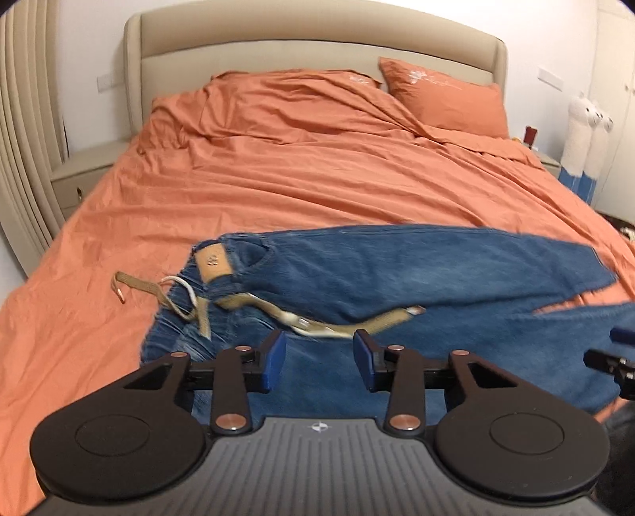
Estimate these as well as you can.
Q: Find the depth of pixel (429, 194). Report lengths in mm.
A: 602
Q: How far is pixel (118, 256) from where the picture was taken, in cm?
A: 41.1
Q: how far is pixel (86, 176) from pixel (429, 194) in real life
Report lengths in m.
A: 1.281
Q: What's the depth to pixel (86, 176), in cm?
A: 92.3
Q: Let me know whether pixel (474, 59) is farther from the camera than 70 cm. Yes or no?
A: Yes
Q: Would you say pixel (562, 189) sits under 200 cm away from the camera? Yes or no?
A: Yes
